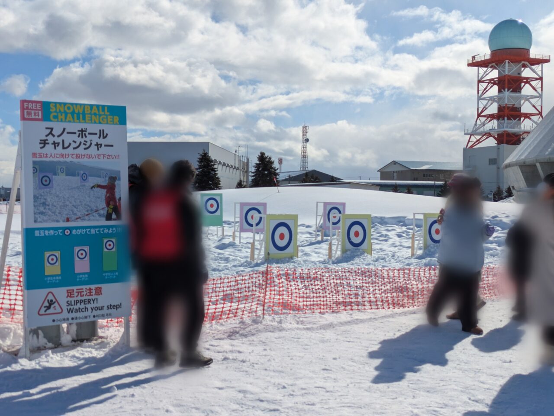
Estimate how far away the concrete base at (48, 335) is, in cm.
373.6
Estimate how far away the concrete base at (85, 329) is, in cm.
393.0
